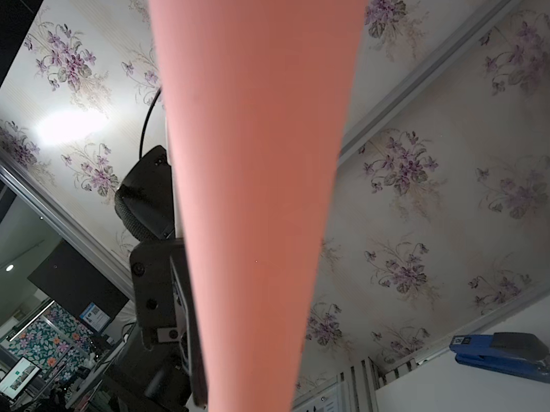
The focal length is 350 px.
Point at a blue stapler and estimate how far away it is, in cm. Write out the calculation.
Pixel: (505, 353)
Edge pixels: (506, 373), (515, 332)
Apparent size = sqrt((515 - 506)^2 + (373 - 332)^2) = 42 px
True size ≈ 6.4 cm
Distance from the camera = focal length * true size / apparent size = 350 * 6.4 / 42 = 53.3 cm
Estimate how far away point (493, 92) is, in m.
0.556
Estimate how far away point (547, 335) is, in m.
0.521
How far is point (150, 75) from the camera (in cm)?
64.4
